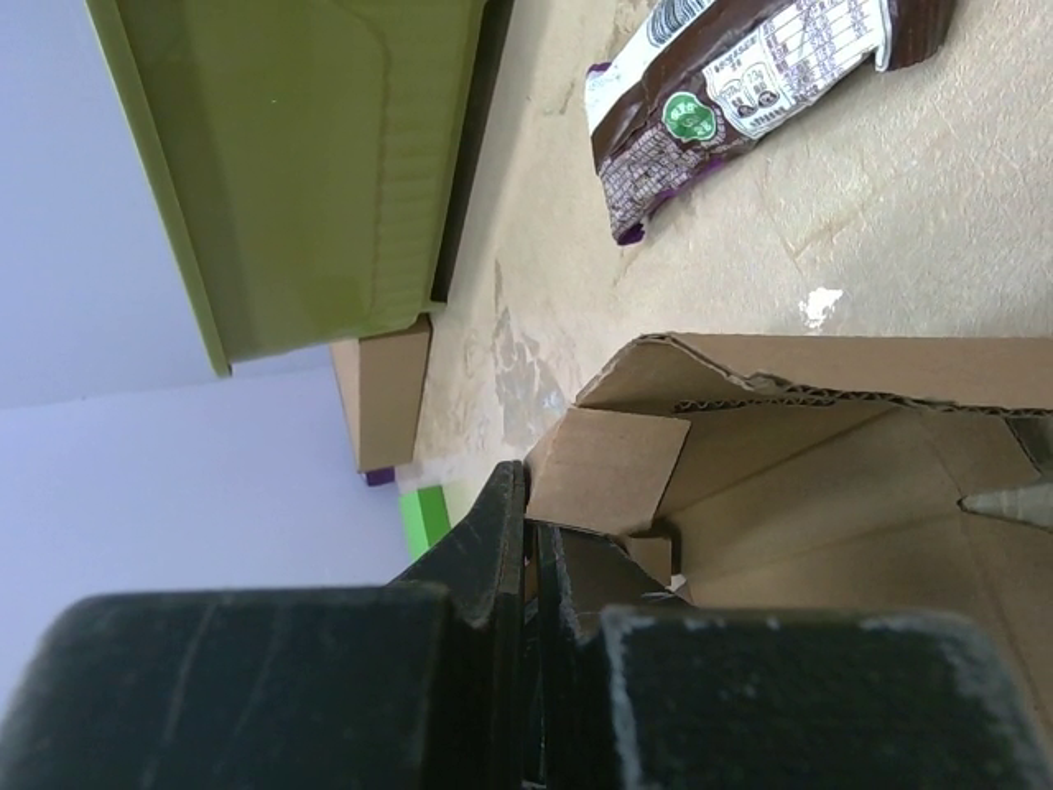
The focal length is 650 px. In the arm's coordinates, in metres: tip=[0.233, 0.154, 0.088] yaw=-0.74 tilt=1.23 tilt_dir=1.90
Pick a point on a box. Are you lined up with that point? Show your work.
Box: at (810, 468)
Spot straight below the gripper: (731, 443)
Offset right in the picture ≈ 0.010 m
Offset up in the picture ≈ -0.006 m
Picture right, in the arm's axes = (cos(yaw), sin(yaw)) = (cos(-0.74), sin(-0.74)) = (0.738, -0.674)
Picture up, in the arm's axes = (-sin(yaw), cos(yaw)) = (0.674, 0.738)
Move = offset right × picture right + offset up × picture up = 0.010 × (0.738, -0.674) + (-0.006) × (0.674, 0.738) = (0.003, -0.011) m
New position = tip + move = (0.233, 0.154) + (0.003, -0.011) = (0.236, 0.143) m
Distance to move = √(0.003² + (-0.011)²) = 0.011 m
Lined up (within 0.02 m)? 0.011 < 0.02, so yes
